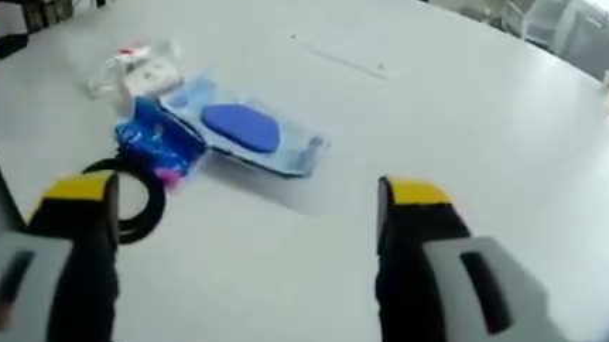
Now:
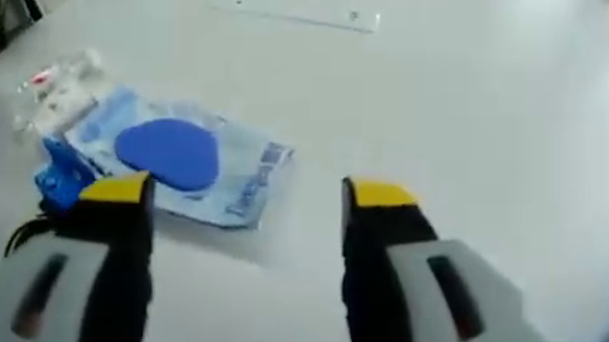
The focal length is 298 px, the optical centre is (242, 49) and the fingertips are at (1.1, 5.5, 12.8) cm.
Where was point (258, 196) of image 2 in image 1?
[309, 162]
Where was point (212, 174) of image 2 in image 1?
[275, 144]
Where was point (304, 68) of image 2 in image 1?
[342, 95]
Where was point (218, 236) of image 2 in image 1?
[275, 191]
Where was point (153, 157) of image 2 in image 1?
[231, 126]
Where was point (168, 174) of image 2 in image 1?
[243, 138]
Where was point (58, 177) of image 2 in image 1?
[137, 130]
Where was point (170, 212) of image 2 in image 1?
[247, 161]
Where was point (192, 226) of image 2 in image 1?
[258, 178]
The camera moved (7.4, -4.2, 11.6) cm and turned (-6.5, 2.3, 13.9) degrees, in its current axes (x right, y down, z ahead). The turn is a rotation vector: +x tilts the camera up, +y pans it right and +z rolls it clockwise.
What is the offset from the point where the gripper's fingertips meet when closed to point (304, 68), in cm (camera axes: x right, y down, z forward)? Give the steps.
Match in image 1: (342, 95)
Lens distortion: small
Without the rotation = (342, 95) rotated by (6.5, -2.3, -13.9) degrees = (332, 37)
Disparity in y = 37 - 68 = -31 px
Pixels from centre = 37 - 49 = -12 px
Depth = (focal length * move down - pixels from centre * move ahead) / disparity = (298 * (-4.2) - (-12) * 11.6) / (-31) = (-1251.6 - (-139.2)) / (-31) = -1112.4 / (-31) = 35.9 cm
Right of the camera = (x - centre x) * depth / focal length = (304 - 242) * 35.9 / 298 = 7.5 cm
Down from the camera = (y - centre y) * depth / focal length = (68 - 49) * 35.9 / 298 = 2.3 cm
From the fingertips = (right, down, depth) - fingertips = (7.5, 2.3, 35.9) - (1.1, 5.5, 12.8) = (6.4, -3.2, 23.1) cm
If I closed now, would that point be between the fingertips? no
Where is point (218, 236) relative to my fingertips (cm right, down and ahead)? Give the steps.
Match in image 1: (275, 191)
Lens distortion: too large to triangulate
Depth ≈ 21.2 cm
Right of the camera ≈ -2.0 cm
Down from the camera ≈ 15.7 cm
From the fingertips = (right, down, depth) - fingertips = (-2.0, 15.7, 21.2) - (1.1, 5.5, 12.8) = (-3.1, 10.2, 8.4) cm
If I closed now, would that point be between the fingertips? no
